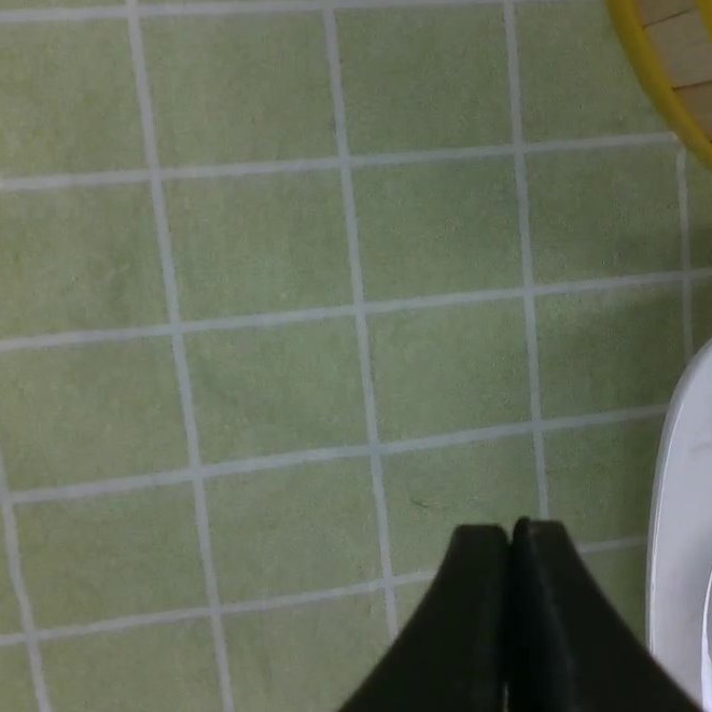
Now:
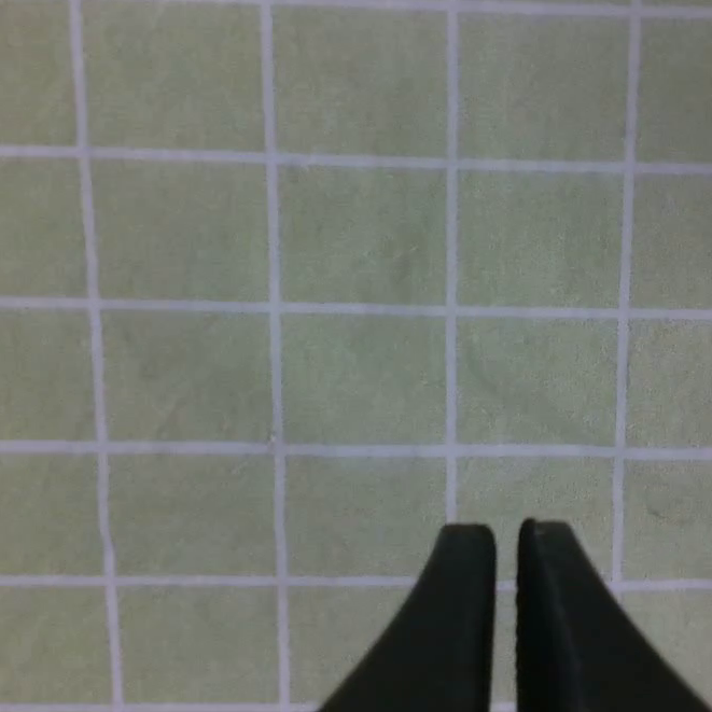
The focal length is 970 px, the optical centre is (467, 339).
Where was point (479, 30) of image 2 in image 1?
[165, 34]
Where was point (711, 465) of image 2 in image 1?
[467, 448]
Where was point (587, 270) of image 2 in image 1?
[316, 270]
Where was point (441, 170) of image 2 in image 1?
[144, 183]
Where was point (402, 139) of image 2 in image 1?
[96, 154]
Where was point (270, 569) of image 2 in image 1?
[15, 625]
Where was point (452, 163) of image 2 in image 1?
[155, 174]
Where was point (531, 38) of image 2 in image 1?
[221, 37]
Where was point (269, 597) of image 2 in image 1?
[19, 655]
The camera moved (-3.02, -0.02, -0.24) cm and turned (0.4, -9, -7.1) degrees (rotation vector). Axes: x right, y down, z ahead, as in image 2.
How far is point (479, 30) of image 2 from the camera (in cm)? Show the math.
Match in image 1: (165, 34)
Lens distortion: small
Without the rotation = (165, 34) rotated by (-0.4, 9, 7.1) degrees = (363, 27)
Disparity in x = 363 − 479 = -116 px
Pixels from centre = 363 − 467 = -104 px
Depth = (focal length × move right − pixels from centre × move ahead) ÷ disparity = (970 × (-3.02) − (-104) × (-0.24)) ÷ (-116) = (-2929.4 − 24.96) ÷ (-116) = -2954.36 ÷ (-116) = 25.5 cm
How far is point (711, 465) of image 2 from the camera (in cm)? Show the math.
Match in image 1: (467, 448)
Lens distortion: small
Without the rotation = (467, 448) rotated by (-0.4, 9, 7.1) degrees = (606, 465)
Disparity in x = 606 − 711 = -105 px
Pixels from centre = 606 − 467 = 139 px
Depth = (focal length × move right − pixels from centre × move ahead) ÷ disparity = (970 × (-3.02) − 139 × (-0.24)) ÷ (-105) = (-2929.4 − (-33.36)) ÷ (-105) = -2896.04 ÷ (-105) = 27.6 cm
